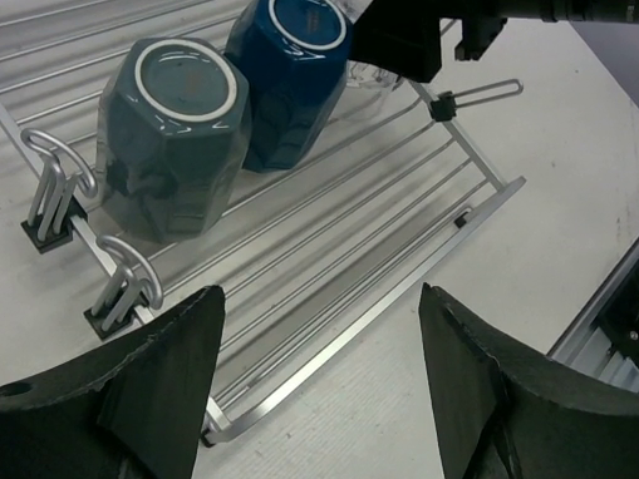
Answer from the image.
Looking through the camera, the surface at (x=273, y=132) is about 31.5 cm away.
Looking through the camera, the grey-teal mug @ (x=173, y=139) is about 22.7 cm away.
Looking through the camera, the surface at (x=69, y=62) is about 39.0 cm away.
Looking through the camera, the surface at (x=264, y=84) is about 28.4 cm away.
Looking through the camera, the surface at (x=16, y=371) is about 30.5 cm away.
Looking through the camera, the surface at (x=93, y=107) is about 38.4 cm away.
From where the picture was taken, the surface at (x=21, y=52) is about 37.9 cm away.
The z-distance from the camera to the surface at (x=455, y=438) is 10.7 cm.
